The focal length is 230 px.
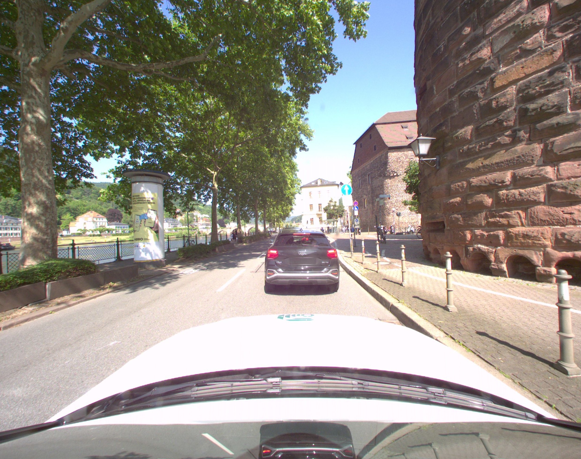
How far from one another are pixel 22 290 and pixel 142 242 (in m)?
5.18

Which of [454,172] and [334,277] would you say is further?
[454,172]

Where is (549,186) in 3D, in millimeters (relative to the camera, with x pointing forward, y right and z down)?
(4347, 5019, -816)

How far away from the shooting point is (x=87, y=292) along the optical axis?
6.26 m

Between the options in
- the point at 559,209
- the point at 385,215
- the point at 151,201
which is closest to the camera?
the point at 559,209

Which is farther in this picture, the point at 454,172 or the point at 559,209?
the point at 454,172

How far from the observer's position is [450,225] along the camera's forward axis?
615cm

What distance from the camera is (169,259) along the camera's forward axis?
525 inches

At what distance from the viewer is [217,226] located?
19.6m

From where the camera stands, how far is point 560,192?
421 cm

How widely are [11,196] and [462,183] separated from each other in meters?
19.4

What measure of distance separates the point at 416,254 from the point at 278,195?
27.8m

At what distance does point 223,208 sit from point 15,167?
27480 millimetres

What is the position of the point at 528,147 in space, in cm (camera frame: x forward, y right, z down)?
(456, 484, -166)

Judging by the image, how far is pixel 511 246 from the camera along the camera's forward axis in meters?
4.90

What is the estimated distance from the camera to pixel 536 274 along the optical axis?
15.2ft

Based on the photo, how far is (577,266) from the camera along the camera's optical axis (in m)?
4.43

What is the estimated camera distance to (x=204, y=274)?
8.36 metres

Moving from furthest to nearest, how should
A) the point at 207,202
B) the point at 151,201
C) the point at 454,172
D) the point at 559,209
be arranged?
the point at 207,202 → the point at 151,201 → the point at 454,172 → the point at 559,209

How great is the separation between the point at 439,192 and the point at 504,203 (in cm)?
168

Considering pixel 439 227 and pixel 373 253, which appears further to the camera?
pixel 373 253

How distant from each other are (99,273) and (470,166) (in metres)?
10.6

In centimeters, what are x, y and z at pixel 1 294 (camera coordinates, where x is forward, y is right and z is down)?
(456, -574, 127)
